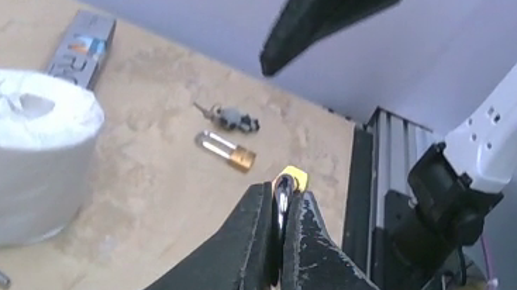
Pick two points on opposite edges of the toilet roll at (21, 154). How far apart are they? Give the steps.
Actual span: about 14.3 cm
Edge pixels: (10, 243), (32, 72)
Span in the image = sqrt((32 - 10)^2 + (243 - 72)^2) = 172 px
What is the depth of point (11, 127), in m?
0.407
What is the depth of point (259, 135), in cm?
71.2
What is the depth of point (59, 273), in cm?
45.5
